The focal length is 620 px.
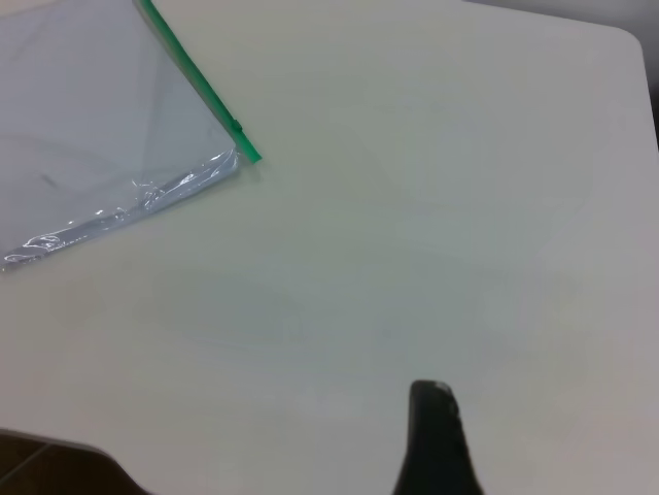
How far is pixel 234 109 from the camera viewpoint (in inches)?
24.03

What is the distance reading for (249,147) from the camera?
583 millimetres

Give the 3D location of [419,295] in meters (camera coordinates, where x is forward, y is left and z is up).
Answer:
(0.520, -0.079, -0.035)

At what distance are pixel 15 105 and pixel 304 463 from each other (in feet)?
1.397

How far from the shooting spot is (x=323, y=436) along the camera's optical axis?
1.501 ft

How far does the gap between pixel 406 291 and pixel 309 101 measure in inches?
8.81

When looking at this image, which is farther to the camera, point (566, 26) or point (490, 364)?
point (566, 26)

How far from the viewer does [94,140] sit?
58.0 cm

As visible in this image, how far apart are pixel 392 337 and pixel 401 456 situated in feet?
0.300

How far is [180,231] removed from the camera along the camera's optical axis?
1.766 feet

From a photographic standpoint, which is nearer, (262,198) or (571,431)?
(571,431)

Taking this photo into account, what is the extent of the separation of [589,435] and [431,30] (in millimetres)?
442

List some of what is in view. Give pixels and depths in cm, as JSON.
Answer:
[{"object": "zipper", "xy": [195, 83], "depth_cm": 62.1}, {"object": "slider", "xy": [236, 125], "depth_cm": 59.6}, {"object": "bag", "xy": [94, 135], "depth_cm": 58.3}]

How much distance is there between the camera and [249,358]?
48.4cm

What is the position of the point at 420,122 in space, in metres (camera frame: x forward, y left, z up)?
(0.617, -0.095, 0.128)

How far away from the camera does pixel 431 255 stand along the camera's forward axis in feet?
1.773

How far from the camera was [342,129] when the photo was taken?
607mm
